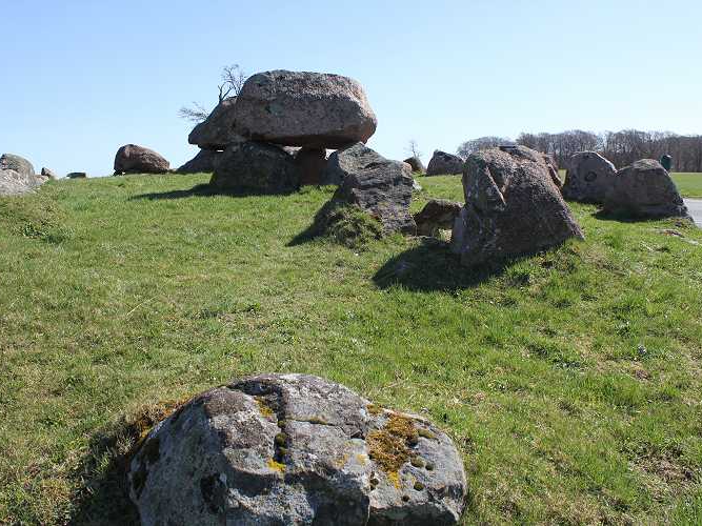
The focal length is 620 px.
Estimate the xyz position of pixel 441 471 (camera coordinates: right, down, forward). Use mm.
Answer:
(781, 1806, 5343)

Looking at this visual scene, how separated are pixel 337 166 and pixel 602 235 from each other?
9183 mm

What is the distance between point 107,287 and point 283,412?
23.5 feet

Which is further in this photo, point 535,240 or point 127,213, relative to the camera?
point 127,213

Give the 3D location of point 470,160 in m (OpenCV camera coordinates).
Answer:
(2.61, -2.24, 13.49)

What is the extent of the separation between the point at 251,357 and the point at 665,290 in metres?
7.67

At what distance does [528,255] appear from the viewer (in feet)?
40.9

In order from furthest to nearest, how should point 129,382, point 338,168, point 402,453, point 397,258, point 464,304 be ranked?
point 338,168
point 397,258
point 464,304
point 129,382
point 402,453

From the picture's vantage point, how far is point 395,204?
52.8ft

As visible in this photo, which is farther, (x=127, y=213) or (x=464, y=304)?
(x=127, y=213)

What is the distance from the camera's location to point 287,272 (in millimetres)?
12953

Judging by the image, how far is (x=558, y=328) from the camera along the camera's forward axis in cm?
1016

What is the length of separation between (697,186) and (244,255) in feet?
112

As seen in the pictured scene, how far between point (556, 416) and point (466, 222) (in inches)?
236

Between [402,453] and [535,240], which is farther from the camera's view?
[535,240]

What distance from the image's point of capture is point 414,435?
220 inches

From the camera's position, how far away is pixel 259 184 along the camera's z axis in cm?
2159

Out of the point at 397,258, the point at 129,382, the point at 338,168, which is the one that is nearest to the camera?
the point at 129,382

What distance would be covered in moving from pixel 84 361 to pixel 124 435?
2.63 metres

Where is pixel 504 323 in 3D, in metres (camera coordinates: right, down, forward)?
(2.54, 1.00, 10.27)

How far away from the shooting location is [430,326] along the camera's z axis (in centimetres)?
1018

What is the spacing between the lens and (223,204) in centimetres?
1926

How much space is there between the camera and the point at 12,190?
18.2 meters
